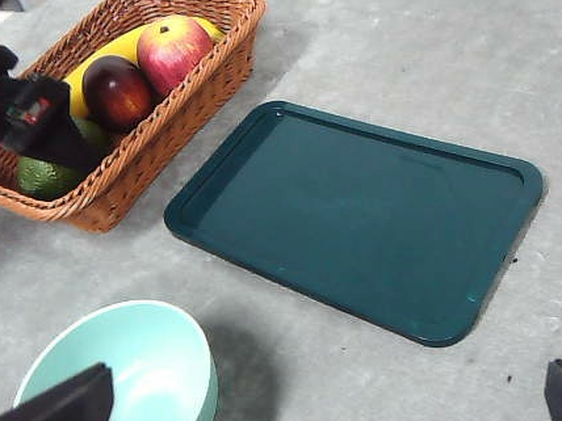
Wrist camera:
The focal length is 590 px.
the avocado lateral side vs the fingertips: left
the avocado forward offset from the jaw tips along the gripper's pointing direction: 36 cm
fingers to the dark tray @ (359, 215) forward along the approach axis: 32 cm
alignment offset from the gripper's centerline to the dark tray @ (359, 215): right: 2 cm, down: 7 cm
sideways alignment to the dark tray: right: 2 cm
